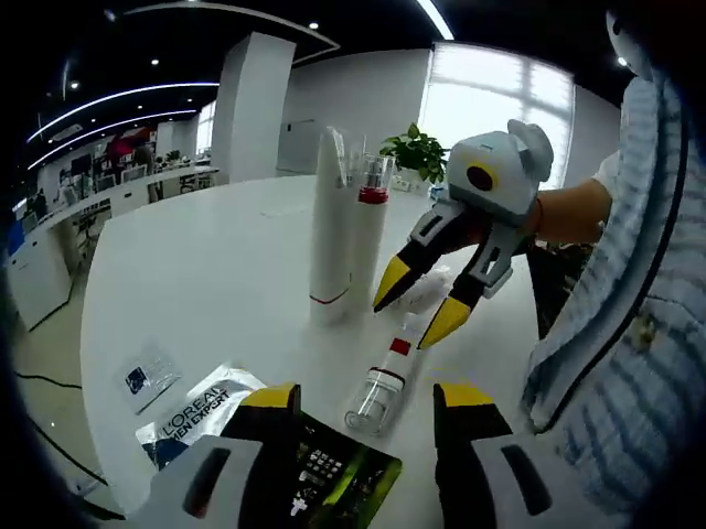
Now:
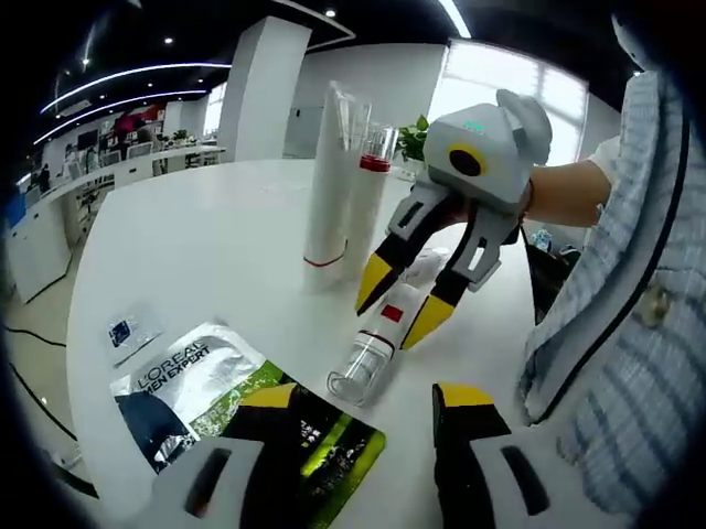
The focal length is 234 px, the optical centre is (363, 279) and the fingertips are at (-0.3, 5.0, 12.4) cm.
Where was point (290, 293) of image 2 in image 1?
[300, 327]
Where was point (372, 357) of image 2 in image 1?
[384, 392]
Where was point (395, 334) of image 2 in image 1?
[404, 366]
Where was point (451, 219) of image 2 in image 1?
[465, 238]
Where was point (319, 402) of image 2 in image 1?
[337, 435]
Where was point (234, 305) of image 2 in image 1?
[245, 345]
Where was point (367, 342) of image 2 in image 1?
[377, 377]
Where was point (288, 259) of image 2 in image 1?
[294, 291]
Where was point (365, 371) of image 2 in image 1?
[379, 406]
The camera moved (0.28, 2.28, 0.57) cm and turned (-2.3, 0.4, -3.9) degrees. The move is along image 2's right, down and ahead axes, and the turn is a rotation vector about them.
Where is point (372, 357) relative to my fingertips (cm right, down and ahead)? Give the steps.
In image 1: (384, 392)
Lens distortion: too large to triangulate
Estimated depth ~ 14.1 cm
Right of the camera ~ 0.5 cm
Down from the camera ~ 4.9 cm
From the fingertips = (right, down, depth) - fingertips = (0.5, 4.9, 14.1) - (-0.3, 5.0, 12.4) = (0.8, -0.1, 1.7) cm
If I closed now, would that point be between the fingertips? no
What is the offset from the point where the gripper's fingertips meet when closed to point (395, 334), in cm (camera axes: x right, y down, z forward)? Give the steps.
In image 1: (404, 366)
Lens distortion: too large to triangulate
Estimated depth ~ 16.3 cm
Right of the camera = (x - centre x) * depth / focal length = (395 - 363) * 16.3 / 234 = 2.2 cm
Down from the camera = (y - centre y) * depth / focal length = (334 - 279) * 16.3 / 234 = 3.8 cm
From the fingertips = (right, down, depth) - fingertips = (2.2, 3.8, 16.3) - (-0.3, 5.0, 12.4) = (2.5, -1.2, 3.9) cm
If I closed now, would that point be between the fingertips? no
